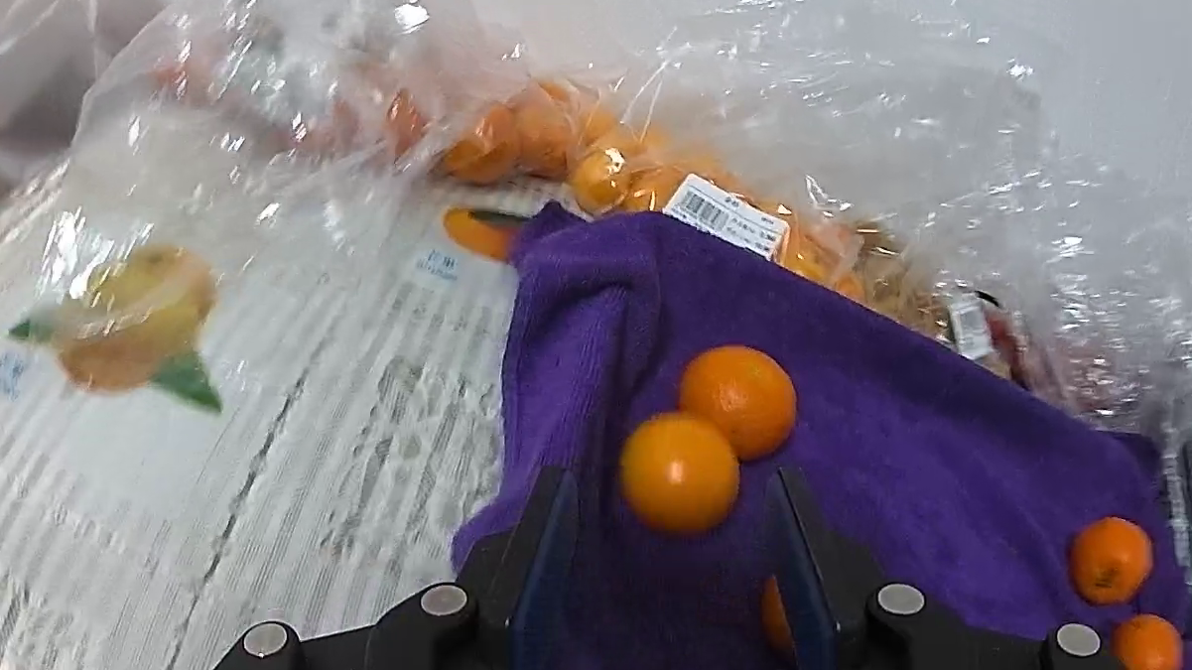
Find the true width of the orange at pixel [678, 466].

About 0.033 m, judging by the image.

Looking at this photo, what's the depth of the orange at pixel [678, 466]?

The orange at pixel [678, 466] sits about 0.161 m away.

